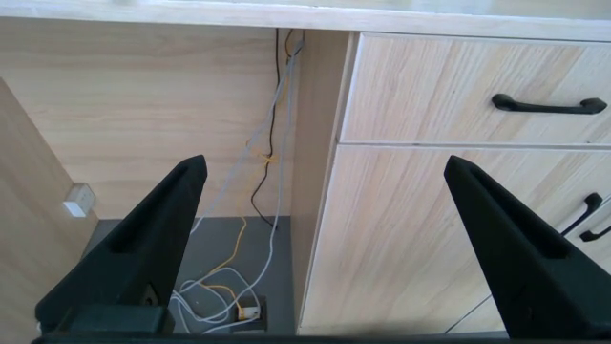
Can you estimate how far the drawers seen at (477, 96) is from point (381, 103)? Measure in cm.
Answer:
10.3 centimeters
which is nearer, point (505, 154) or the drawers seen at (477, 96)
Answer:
the drawers seen at (477, 96)
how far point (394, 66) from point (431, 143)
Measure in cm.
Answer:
12.9 centimeters
